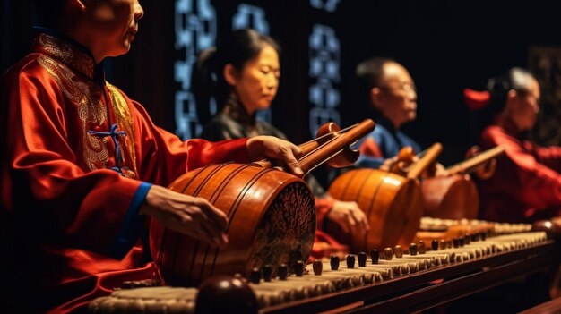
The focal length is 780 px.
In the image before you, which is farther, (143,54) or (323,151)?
(143,54)

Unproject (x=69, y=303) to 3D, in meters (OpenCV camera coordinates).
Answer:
(-0.59, 0.41, 2.17)

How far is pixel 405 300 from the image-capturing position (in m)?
2.58

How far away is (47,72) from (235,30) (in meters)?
2.02

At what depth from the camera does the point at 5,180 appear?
2176 millimetres

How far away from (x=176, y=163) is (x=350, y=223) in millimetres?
1200

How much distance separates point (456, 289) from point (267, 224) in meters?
1.15

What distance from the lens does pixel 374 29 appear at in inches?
248

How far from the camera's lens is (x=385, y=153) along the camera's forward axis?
4.96 m

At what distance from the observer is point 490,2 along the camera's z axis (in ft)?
23.2

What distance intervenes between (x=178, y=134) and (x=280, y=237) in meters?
2.57

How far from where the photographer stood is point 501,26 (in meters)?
7.14

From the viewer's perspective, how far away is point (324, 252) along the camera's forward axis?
371 cm

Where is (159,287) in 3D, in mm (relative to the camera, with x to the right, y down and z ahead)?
(-325, 352, 2092)

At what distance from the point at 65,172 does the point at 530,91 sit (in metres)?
4.83

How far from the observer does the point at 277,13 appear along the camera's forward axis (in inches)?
222

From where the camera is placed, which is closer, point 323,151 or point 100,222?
point 100,222

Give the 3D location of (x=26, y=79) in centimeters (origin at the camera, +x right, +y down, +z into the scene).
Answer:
(-75, -23, 231)

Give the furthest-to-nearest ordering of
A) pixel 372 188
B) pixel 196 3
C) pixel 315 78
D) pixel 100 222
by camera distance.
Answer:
pixel 315 78 → pixel 196 3 → pixel 372 188 → pixel 100 222

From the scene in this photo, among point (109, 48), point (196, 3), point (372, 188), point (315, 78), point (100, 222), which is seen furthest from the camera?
point (315, 78)

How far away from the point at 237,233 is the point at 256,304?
0.35 m

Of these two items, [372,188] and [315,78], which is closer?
[372,188]

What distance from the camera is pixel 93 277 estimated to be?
2238mm
